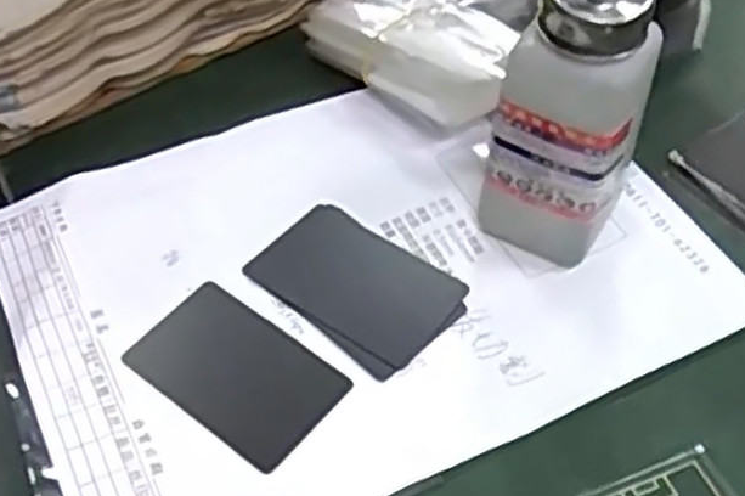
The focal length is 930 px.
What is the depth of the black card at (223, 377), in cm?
38.6
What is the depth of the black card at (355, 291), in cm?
41.3
